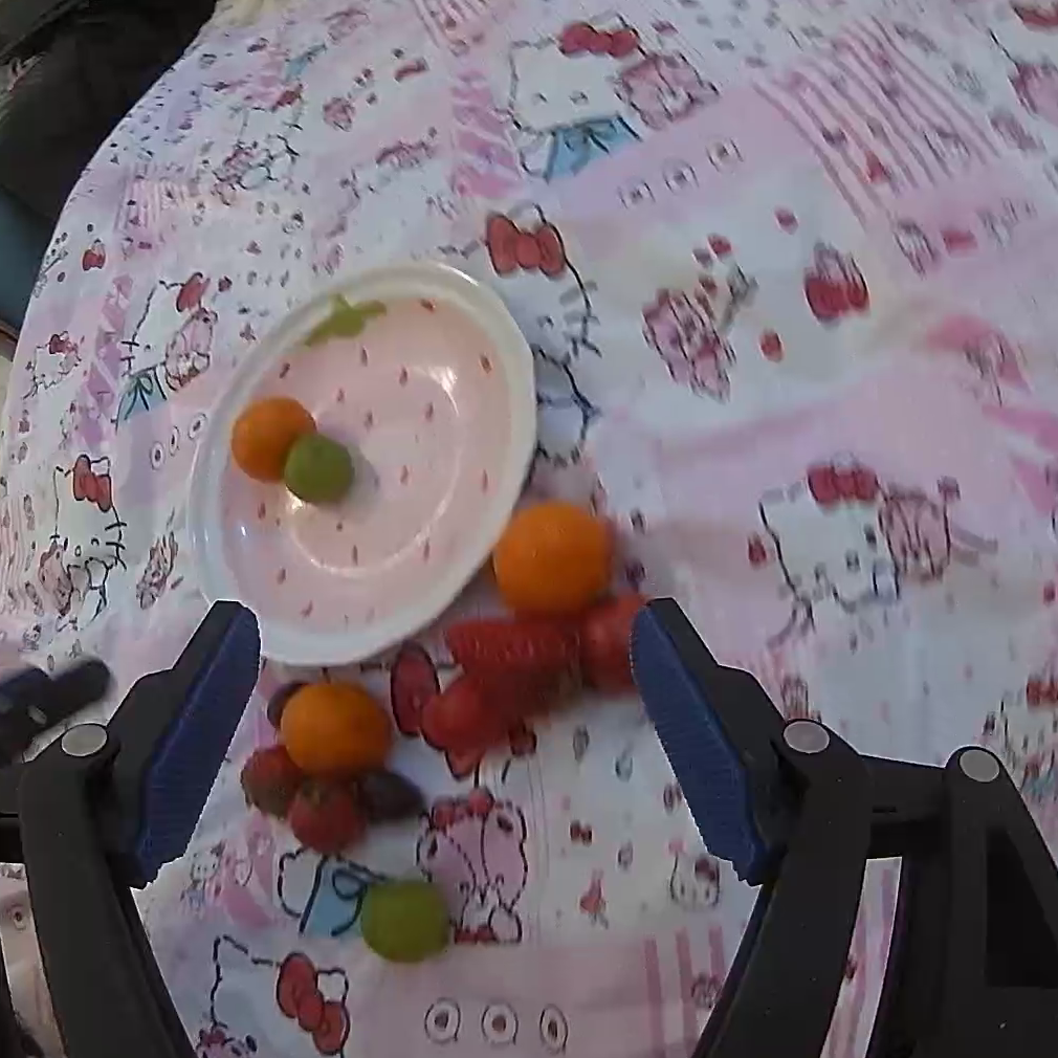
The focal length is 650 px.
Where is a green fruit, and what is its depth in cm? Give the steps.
Location: (320, 466)
Opposite edges: (287, 454), (352, 486)
Apparent span = √((352 - 287)² + (486 - 454)²) = 72 px
Real span ≈ 3.4 cm
Depth = focal length · real span / apparent span = 650 · 3.4 / 72 = 30.7 cm
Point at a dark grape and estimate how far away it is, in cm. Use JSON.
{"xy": [393, 793], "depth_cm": 21.3}
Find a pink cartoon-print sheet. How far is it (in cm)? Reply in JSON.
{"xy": [889, 219], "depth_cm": 19.1}
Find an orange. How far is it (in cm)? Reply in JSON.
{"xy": [270, 436], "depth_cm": 30.5}
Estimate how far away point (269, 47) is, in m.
0.629
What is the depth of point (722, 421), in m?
0.218
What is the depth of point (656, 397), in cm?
23.8
